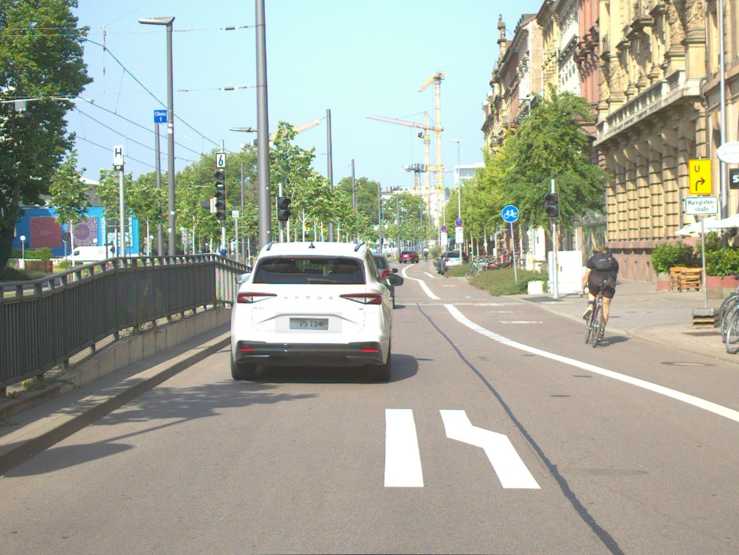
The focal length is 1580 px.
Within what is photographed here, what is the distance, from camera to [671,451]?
12.3 meters

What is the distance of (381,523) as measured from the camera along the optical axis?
890cm

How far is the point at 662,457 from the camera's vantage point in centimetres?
1194

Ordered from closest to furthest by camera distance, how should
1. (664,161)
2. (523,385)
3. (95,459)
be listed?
1. (95,459)
2. (523,385)
3. (664,161)

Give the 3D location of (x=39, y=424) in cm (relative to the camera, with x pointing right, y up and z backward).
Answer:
(-260, -115, -1247)

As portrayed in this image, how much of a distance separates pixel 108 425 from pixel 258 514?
4685 mm

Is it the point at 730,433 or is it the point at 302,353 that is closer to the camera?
the point at 730,433

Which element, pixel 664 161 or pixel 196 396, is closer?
pixel 196 396

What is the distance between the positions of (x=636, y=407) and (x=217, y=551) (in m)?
8.40

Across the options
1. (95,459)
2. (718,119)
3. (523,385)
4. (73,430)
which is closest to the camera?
(95,459)

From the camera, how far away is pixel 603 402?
1616cm

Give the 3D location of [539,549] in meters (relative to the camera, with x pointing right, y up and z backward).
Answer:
(0.88, -1.39, -8.15)

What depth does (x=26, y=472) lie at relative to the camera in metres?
10.6

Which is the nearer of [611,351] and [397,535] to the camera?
[397,535]

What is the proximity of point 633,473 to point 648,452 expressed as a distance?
1.20m

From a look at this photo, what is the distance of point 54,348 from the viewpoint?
1471 centimetres

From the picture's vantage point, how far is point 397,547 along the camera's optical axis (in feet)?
26.8

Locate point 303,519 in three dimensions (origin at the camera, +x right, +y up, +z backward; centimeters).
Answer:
(-37, -136, -900)

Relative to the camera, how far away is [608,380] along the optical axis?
18606 mm

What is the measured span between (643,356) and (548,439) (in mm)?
10333

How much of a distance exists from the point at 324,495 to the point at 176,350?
1164 cm

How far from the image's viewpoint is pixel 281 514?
9238 mm

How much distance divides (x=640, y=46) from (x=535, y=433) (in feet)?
189
